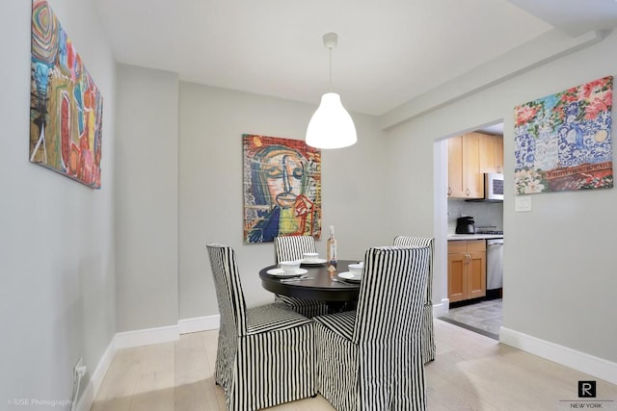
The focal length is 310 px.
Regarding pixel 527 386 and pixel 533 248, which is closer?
pixel 527 386

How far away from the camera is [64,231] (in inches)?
57.2

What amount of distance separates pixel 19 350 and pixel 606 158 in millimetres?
3235

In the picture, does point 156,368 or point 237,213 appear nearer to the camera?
point 156,368

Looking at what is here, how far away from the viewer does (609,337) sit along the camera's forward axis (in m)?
2.06

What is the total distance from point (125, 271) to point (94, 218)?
89 cm

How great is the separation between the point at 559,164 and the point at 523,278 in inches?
37.7

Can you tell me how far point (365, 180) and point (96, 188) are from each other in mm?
2982

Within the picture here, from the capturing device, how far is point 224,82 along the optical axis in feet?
10.4

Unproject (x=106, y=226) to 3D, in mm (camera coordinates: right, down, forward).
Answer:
(-1525, 160, 2354)

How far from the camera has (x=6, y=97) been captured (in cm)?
97

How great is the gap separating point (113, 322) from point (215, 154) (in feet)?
5.78

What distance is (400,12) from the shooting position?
2115 millimetres

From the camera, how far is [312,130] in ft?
7.63

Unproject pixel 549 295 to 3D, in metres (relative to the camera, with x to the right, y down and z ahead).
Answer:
(1.86, 0.70, 2.40)

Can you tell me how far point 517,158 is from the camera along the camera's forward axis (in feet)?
8.61

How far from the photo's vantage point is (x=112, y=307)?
2539mm

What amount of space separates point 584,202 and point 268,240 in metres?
2.72

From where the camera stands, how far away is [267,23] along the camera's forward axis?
87.1 inches

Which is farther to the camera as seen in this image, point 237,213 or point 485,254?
point 485,254

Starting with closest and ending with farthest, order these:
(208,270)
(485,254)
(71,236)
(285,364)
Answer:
(71,236), (285,364), (208,270), (485,254)

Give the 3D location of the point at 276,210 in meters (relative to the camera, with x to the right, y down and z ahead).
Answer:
(-0.36, 0.05, 3.47)

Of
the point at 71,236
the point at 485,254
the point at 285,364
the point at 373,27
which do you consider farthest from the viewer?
the point at 485,254
